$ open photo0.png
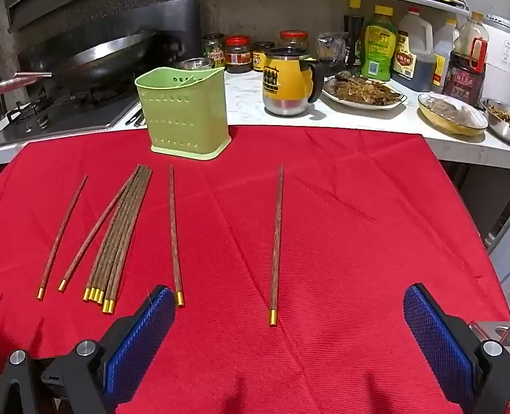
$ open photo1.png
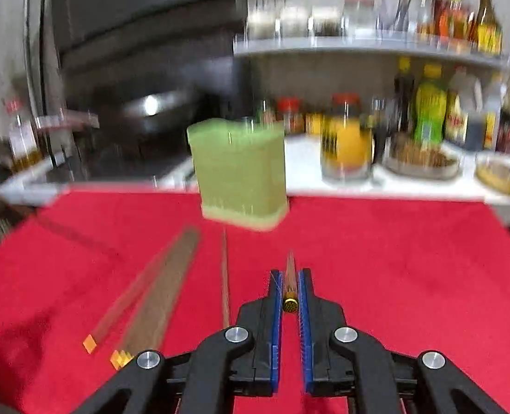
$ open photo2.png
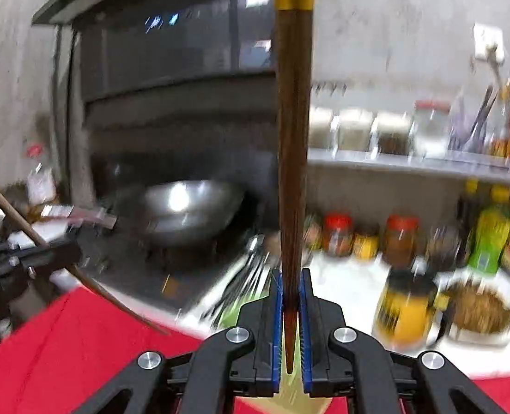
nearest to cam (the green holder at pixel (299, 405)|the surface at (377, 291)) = green holder at pixel (299, 405)
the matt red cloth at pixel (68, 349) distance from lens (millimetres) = 405
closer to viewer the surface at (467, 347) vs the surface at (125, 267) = surface at (467, 347)
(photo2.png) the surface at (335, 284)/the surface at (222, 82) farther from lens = surface at (222, 82)
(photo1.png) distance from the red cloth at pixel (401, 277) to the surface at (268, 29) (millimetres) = 714
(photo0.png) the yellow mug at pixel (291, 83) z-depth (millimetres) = 505
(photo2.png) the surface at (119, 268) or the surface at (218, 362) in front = surface at (218, 362)
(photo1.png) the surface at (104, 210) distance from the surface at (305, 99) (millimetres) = 657
